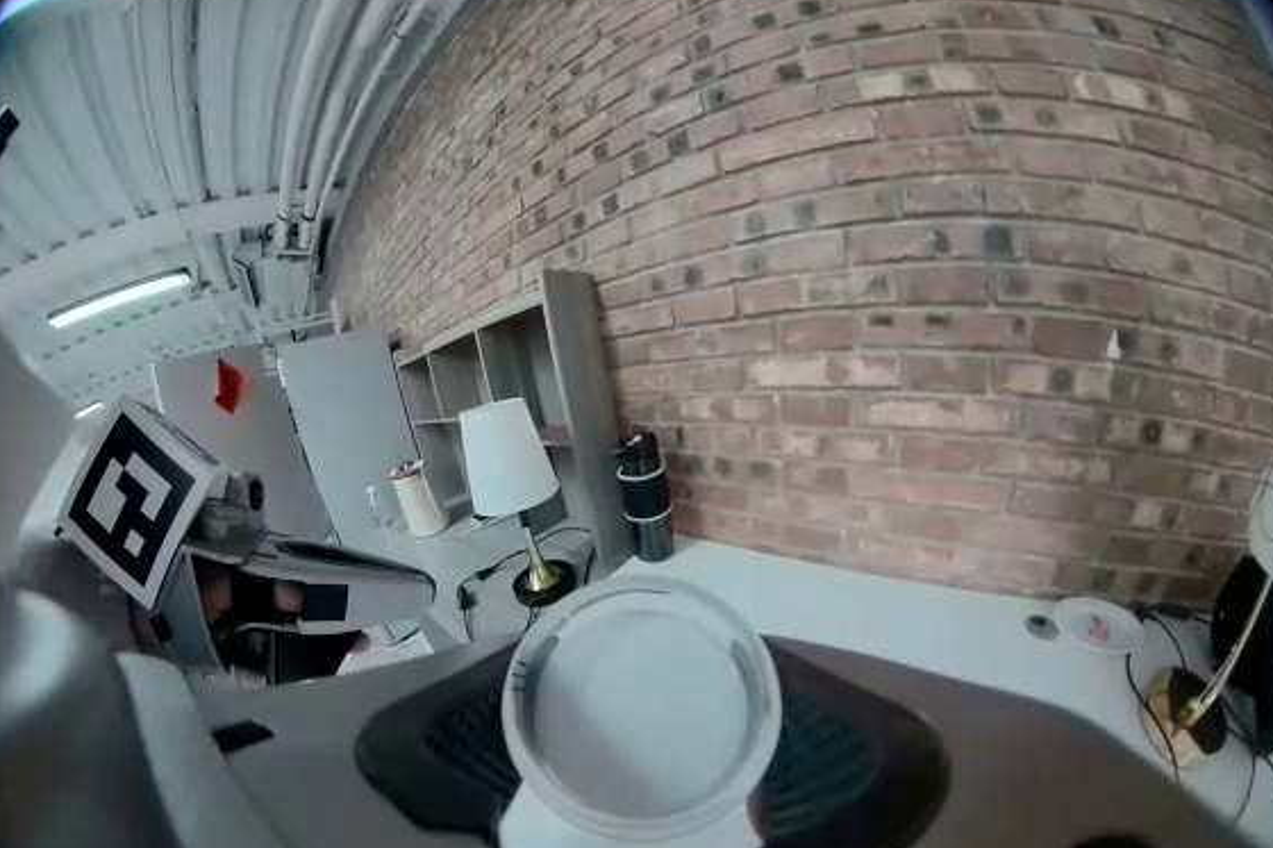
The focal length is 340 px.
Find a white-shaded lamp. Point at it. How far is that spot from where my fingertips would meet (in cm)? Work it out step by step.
Where the fingertips would meet: pixel (621, 635), depth ≈ 10.7 cm
White-shaded lamp: pixel (510, 474), depth ≈ 53.7 cm
Forward = object depth - fingertip depth = 53.7 - 10.7 = 43.0 cm
Right of the fingertips ≈ -20.8 cm
Down from the fingertips ≈ -5.3 cm
Distance = √(forward² + right² + down²) = √(43.0² + (-20.8)² + (-5.3)²) = 48.1 cm
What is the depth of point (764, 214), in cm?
42.1
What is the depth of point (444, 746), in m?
0.05
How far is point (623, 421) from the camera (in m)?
0.73
